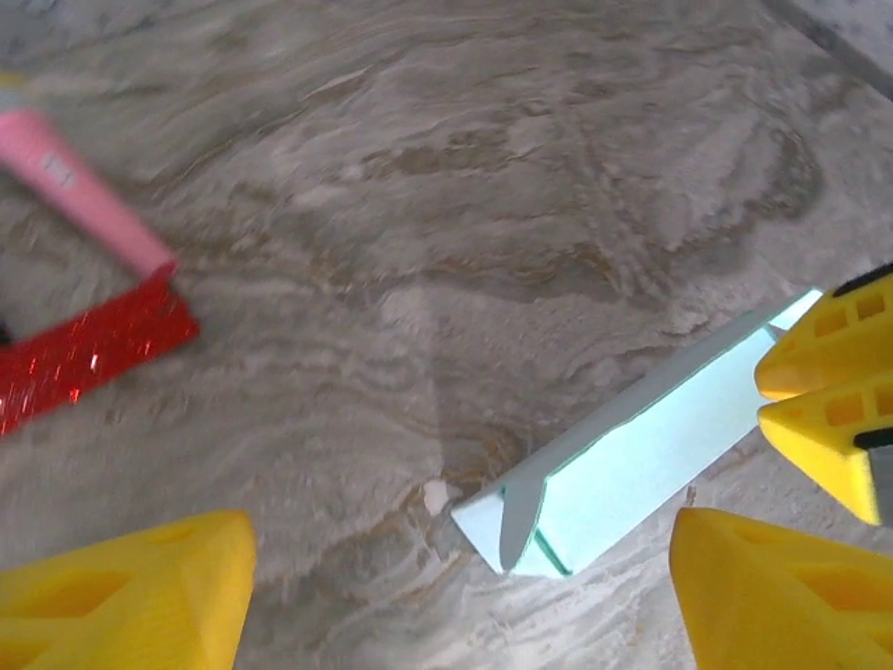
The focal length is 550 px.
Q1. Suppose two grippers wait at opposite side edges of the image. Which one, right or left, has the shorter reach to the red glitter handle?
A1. left

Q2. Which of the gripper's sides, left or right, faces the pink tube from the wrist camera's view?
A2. left

